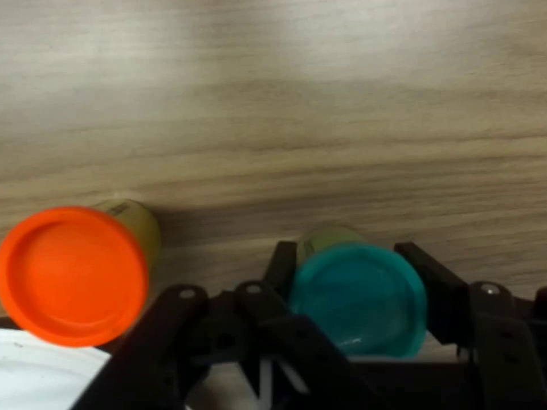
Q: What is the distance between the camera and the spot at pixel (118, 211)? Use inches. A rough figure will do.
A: 7
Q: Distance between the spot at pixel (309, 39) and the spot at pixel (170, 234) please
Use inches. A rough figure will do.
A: 4
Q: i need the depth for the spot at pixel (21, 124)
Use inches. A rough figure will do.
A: 7
